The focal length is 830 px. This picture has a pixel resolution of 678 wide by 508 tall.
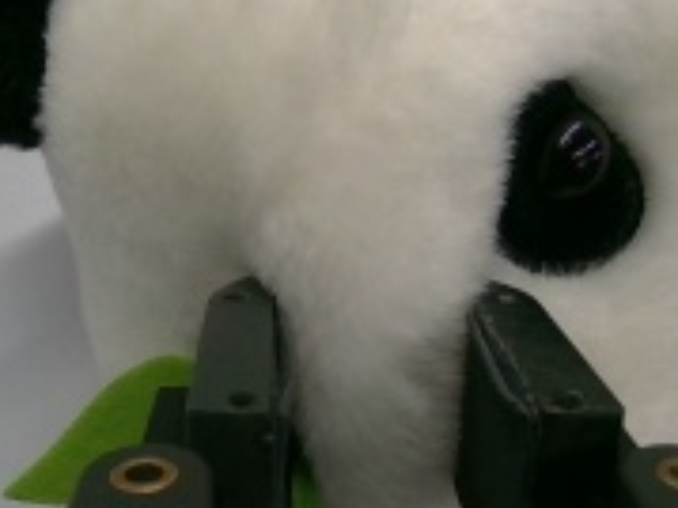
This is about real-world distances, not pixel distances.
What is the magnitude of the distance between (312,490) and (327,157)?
43mm

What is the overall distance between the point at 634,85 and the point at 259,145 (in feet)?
0.167

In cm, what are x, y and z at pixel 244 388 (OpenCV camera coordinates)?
(-0.9, 1.3, 7.6)

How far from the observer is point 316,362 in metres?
0.096

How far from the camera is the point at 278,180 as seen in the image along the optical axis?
113 millimetres

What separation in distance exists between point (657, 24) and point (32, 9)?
0.276ft

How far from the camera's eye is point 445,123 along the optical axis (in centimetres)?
10.4

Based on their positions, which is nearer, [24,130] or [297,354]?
[297,354]

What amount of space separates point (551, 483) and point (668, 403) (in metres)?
0.034

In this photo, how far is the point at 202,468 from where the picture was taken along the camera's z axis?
6.9 centimetres

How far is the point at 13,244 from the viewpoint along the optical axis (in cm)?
17.3

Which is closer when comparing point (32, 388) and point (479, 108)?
point (479, 108)

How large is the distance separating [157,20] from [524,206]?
0.180 ft

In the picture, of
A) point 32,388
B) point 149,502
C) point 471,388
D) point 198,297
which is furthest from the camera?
point 32,388

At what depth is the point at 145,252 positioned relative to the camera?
0.112 meters

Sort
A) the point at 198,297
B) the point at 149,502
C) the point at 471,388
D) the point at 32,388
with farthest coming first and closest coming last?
the point at 32,388
the point at 198,297
the point at 471,388
the point at 149,502

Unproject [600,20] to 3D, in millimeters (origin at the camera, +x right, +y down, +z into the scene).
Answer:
(33, -30, 109)

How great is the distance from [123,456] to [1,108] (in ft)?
0.263

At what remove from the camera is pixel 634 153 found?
119mm

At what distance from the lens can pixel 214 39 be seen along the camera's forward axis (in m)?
0.111

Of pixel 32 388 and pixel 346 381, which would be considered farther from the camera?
pixel 32 388

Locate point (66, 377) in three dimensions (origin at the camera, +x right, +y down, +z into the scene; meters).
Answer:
(-0.054, 0.024, 0.158)

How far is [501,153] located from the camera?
0.109m
